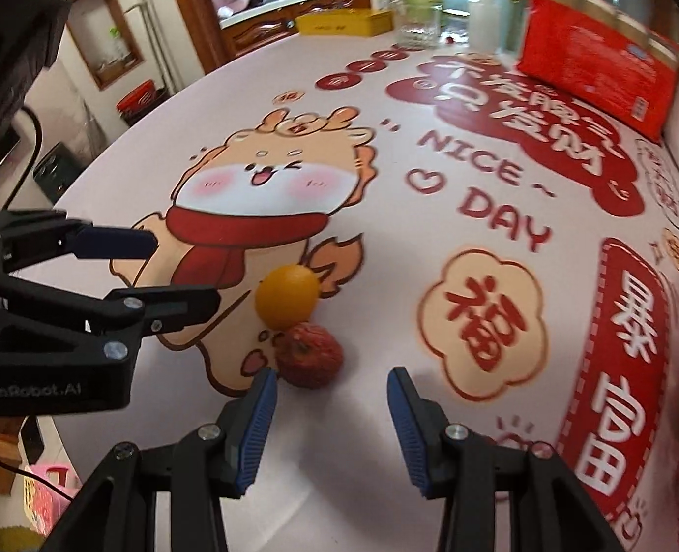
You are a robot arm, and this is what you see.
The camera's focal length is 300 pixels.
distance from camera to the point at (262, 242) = 196 mm.
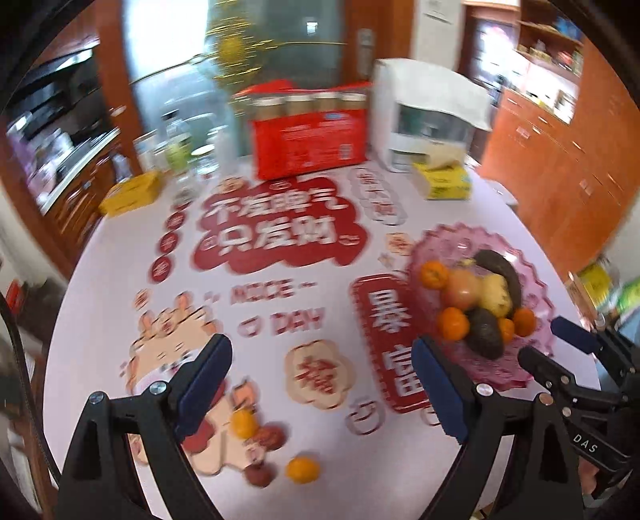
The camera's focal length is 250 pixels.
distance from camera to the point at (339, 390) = 275 mm.
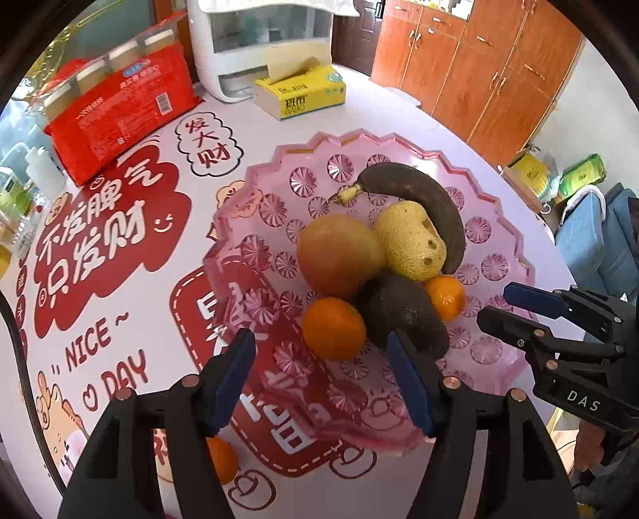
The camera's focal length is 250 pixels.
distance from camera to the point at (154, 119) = 305 mm.
